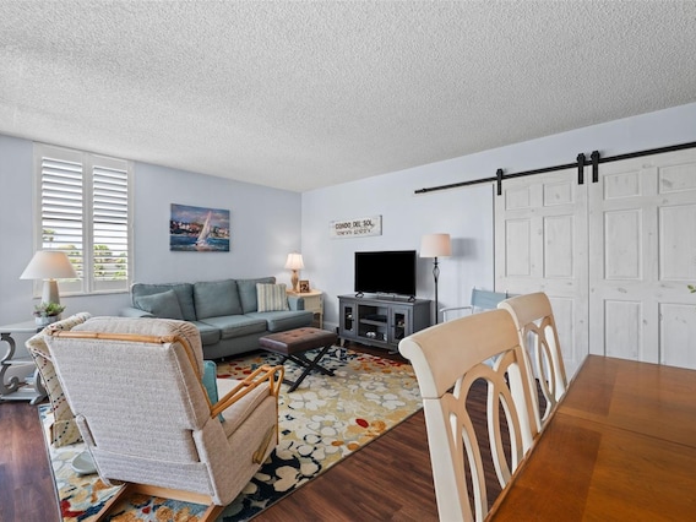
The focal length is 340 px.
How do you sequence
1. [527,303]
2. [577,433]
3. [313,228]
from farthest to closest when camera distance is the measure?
[313,228] → [527,303] → [577,433]

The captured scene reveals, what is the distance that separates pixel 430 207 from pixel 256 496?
3596mm

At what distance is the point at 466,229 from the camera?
406 centimetres

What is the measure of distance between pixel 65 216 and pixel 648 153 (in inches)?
221

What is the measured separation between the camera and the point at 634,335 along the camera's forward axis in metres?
2.98

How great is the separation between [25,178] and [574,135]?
543cm

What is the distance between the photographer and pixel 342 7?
1667mm

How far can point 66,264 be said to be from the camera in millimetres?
3119

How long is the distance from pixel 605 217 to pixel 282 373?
10.3 feet

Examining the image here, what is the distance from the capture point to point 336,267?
5.51 m

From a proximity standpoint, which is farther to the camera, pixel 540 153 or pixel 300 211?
pixel 300 211

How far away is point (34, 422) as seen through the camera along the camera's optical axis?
255cm

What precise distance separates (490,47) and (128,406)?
2586mm

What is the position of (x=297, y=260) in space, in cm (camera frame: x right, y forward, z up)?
(-83, 551, 1)

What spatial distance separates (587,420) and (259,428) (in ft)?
4.93

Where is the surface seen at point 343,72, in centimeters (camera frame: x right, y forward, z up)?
(-3, 223, 123)

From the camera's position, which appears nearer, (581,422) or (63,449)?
(581,422)

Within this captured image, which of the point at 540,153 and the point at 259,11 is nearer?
the point at 259,11

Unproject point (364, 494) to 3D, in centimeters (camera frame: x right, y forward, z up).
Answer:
(8, 178, -122)

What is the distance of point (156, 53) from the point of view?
200cm

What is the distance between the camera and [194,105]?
2666 millimetres

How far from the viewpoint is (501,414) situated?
2.64 meters

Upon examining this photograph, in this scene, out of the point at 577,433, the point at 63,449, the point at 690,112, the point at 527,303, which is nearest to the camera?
the point at 577,433
